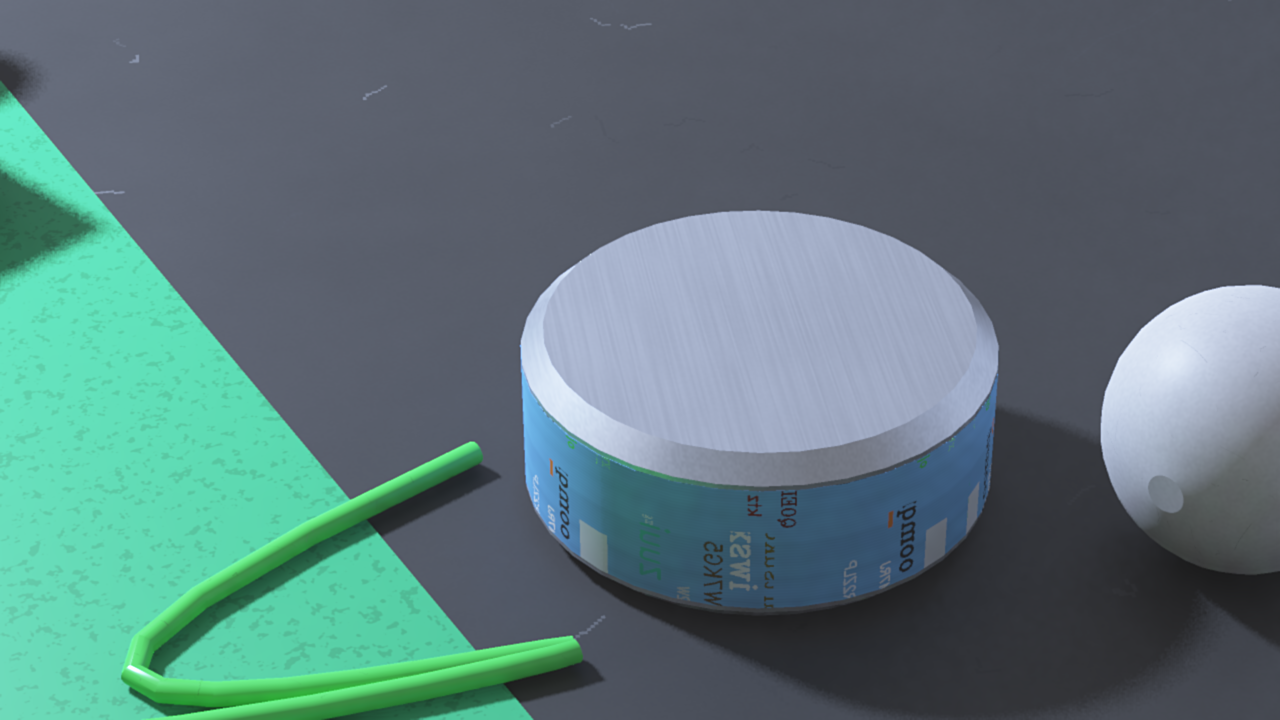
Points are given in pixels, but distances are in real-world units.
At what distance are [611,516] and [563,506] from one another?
0.01 m

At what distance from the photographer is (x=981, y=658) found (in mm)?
499

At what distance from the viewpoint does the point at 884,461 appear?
19.38 inches

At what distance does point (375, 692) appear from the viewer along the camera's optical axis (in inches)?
19.14

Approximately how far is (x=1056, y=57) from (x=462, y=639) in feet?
0.79

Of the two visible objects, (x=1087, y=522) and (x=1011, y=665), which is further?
(x=1087, y=522)

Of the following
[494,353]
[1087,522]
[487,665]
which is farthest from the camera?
[494,353]

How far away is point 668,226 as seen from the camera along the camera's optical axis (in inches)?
21.58

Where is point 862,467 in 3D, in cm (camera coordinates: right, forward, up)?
(3.7, 49.1, -1.8)

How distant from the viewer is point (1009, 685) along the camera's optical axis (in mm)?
493

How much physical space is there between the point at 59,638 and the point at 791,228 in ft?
0.50

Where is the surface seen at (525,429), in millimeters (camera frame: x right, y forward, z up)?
(-20, 524, -12)

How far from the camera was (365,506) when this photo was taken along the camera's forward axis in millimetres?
529

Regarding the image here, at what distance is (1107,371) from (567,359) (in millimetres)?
118

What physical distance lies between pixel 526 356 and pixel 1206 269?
159 millimetres

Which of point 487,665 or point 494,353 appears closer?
point 487,665

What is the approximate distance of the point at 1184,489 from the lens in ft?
1.61

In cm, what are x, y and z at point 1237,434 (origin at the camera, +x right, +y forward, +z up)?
(9.9, 48.6, -1.2)

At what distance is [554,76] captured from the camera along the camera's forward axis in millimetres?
668

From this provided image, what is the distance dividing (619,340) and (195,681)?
0.311 feet

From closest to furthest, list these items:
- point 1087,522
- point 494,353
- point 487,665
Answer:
point 487,665
point 1087,522
point 494,353

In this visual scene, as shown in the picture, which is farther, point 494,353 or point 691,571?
point 494,353

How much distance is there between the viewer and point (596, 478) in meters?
0.50
